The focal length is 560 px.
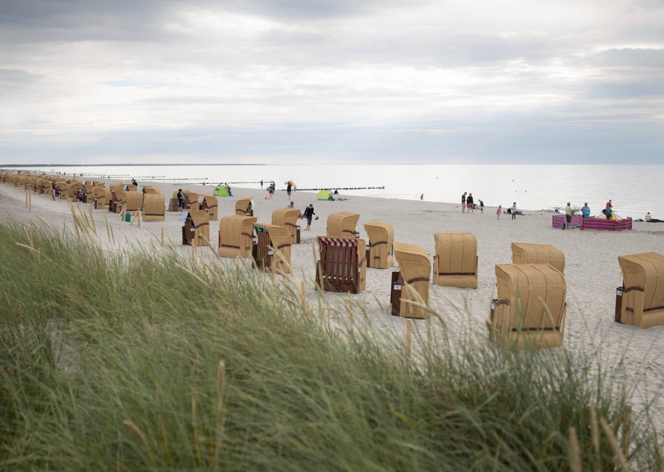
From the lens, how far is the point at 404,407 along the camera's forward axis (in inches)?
106

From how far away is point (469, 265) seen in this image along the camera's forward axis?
11.6 m

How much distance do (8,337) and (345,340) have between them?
271 cm

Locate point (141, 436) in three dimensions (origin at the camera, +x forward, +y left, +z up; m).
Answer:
(2.11, 0.71, -0.75)

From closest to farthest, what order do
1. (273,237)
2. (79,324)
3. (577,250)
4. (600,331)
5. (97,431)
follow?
(97,431)
(79,324)
(600,331)
(273,237)
(577,250)

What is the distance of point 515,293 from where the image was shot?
2746 millimetres

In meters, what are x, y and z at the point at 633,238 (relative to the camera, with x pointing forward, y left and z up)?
(22.62, -12.10, -0.11)

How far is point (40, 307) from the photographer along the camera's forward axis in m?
4.77

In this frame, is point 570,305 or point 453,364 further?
point 570,305

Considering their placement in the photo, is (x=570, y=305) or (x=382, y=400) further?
(x=570, y=305)

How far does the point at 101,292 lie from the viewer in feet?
15.9

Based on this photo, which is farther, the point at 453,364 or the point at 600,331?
the point at 600,331

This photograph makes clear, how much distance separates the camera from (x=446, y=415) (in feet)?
8.84

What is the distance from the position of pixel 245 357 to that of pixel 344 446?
3.05 feet

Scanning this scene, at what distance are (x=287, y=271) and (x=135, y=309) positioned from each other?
6429mm

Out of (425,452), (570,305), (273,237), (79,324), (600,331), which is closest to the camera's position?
(425,452)

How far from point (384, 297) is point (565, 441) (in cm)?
836

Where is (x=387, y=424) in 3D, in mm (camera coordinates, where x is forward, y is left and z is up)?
(2555, -250, -853)

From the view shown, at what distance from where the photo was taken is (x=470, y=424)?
2648 millimetres

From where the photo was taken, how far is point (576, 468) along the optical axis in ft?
6.09

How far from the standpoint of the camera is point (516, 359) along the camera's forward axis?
273cm

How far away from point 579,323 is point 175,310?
7087 millimetres

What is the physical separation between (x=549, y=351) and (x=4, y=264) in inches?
205
